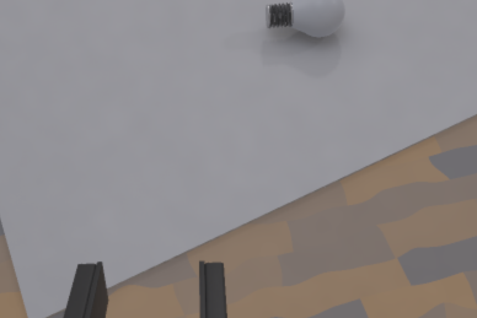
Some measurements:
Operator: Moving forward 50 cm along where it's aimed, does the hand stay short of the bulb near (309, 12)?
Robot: Nope.
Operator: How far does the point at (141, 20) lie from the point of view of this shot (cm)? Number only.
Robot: 36.4
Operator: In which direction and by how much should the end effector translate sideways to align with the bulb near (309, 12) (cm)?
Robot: right 8.6
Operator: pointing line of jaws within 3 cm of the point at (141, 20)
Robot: Nope.
